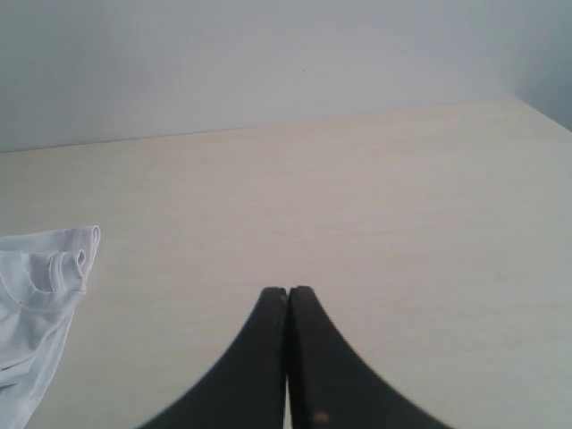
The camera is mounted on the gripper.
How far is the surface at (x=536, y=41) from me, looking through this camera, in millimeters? 623
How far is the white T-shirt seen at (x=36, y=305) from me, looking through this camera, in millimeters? 365
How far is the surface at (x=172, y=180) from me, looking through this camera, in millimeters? 537
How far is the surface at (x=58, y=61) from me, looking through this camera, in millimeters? 560
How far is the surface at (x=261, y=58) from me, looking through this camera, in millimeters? 589
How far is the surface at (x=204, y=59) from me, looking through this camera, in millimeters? 580
